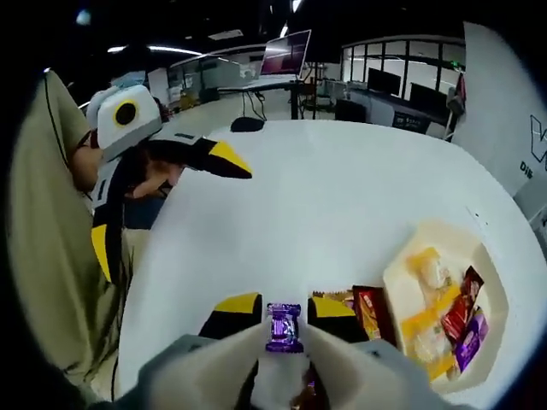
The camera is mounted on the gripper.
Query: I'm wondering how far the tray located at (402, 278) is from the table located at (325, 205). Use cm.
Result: 13.4 centimetres
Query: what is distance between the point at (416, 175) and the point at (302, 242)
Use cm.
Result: 30.0 centimetres
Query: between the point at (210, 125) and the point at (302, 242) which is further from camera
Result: The point at (210, 125)
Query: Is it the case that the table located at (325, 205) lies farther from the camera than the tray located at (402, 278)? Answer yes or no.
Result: Yes
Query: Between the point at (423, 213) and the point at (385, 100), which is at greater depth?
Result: The point at (385, 100)
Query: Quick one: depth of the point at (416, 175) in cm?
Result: 29.3 centimetres
